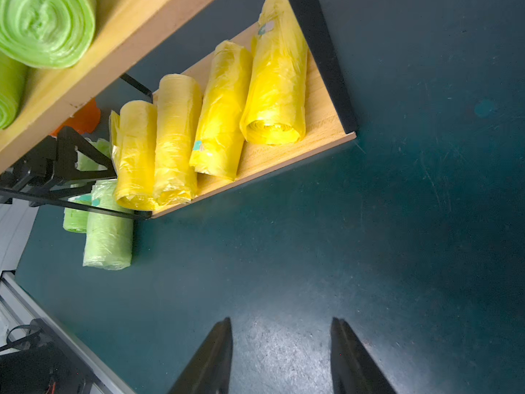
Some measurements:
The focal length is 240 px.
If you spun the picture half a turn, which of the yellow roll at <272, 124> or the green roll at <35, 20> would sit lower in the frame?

the green roll

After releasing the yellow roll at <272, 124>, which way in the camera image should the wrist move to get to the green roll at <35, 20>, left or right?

left

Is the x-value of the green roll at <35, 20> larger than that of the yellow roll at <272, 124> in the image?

no

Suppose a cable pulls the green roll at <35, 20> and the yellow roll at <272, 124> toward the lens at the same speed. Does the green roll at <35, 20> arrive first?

yes

